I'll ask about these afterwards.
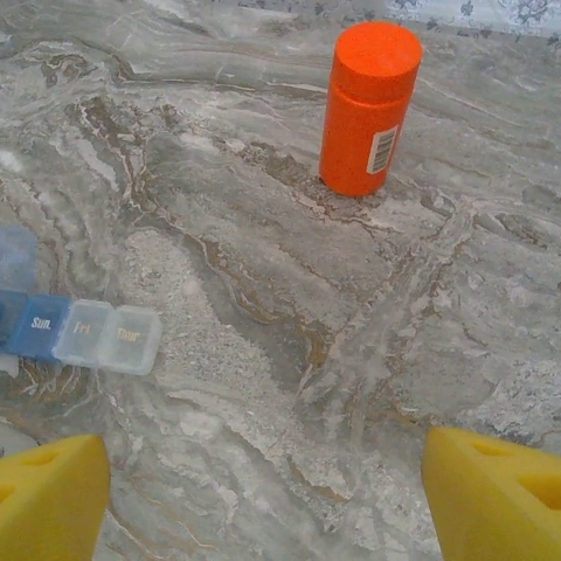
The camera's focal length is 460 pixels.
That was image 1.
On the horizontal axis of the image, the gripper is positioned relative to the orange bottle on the left.
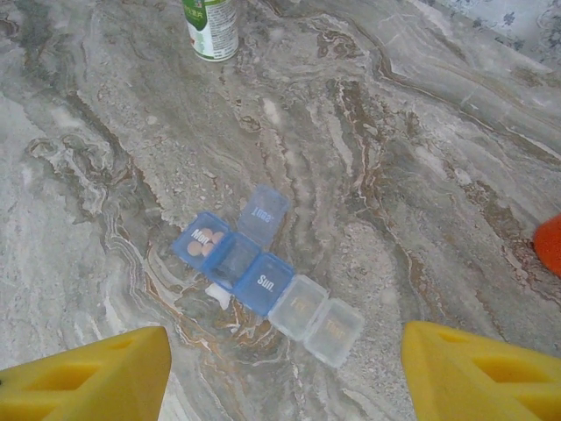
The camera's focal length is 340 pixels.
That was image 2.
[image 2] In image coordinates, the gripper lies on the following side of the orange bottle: left.
